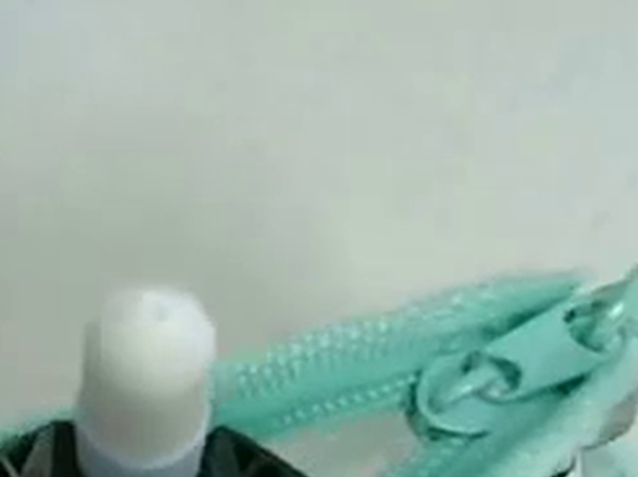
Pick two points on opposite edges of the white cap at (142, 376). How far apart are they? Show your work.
Real size: about 1.5 cm
Endpoints: (81, 369), (212, 385)
Apparent size = sqrt((212 - 81)^2 + (385 - 369)^2) = 132 px
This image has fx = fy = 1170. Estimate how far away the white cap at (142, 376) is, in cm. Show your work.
Depth = focal length * real size / apparent size = 1170 * 1.5 / 132 = 13.3 cm
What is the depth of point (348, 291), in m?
0.330
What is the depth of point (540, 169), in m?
0.333
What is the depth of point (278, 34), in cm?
35.5
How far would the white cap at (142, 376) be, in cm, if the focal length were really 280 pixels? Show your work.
Depth = focal length * real size / apparent size = 280 * 1.5 / 132 = 3.2 cm
